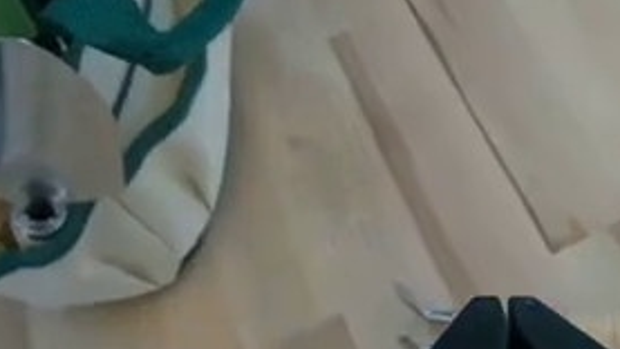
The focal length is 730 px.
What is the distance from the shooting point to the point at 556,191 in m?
0.29

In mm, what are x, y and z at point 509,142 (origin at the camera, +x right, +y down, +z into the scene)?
(87, -14, 311)

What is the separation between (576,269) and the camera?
0.27 meters

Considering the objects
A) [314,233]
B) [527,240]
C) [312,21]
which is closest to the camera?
[527,240]

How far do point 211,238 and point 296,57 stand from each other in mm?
101

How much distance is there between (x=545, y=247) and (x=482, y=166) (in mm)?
47

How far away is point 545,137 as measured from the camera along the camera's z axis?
306 mm

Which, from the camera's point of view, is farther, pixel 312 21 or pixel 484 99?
pixel 312 21

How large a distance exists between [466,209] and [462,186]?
0.01m

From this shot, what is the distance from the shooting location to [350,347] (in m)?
0.29

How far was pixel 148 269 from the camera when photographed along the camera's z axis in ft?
1.02

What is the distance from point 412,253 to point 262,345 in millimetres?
73

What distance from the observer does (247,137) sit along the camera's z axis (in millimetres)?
362

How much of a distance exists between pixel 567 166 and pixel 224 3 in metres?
0.15

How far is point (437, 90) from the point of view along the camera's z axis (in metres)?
0.34

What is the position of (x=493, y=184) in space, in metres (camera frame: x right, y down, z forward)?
(0.078, 0.004, 0.304)

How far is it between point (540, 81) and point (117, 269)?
195mm

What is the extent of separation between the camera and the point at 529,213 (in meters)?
0.29

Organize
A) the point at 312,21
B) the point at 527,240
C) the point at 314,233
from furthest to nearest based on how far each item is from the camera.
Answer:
1. the point at 312,21
2. the point at 314,233
3. the point at 527,240

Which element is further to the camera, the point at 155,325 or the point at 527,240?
the point at 155,325

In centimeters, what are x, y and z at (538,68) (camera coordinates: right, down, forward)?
(10.4, -4.9, 32.2)

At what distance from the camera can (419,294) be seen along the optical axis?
29.3 cm

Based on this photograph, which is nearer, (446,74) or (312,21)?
(446,74)
